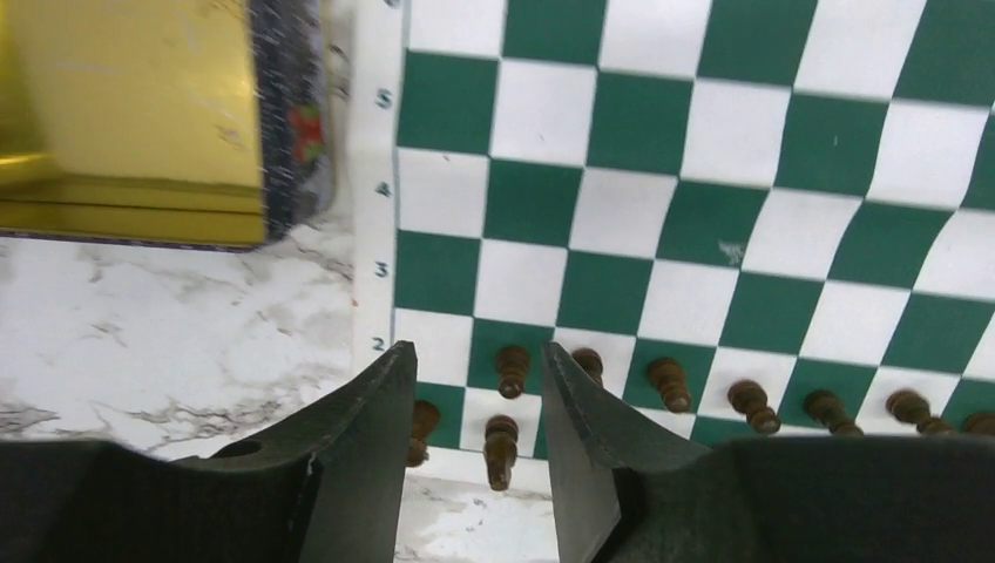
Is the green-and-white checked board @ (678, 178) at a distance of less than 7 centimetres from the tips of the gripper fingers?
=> No
